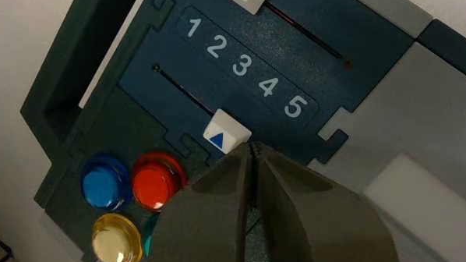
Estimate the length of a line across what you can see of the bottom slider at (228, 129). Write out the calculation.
True size ≈ 1.5 cm
Endpoints: (216, 146), (236, 120)
Size in pixels = √((236 − 216)² + (146 − 120)²) = 33 px
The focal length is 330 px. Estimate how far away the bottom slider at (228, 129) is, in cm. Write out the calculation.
Depth = focal length × true size ÷ size in pixels = 330 × 1.5 ÷ 33 = 15.0 cm
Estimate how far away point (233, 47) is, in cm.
15.1
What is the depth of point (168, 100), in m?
0.17
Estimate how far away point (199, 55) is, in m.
0.16
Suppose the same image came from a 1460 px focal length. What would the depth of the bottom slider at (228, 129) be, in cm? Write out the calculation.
Depth = focal length × true size ÷ size in pixels = 1460 × 1.5 ÷ 33 = 66.4 cm
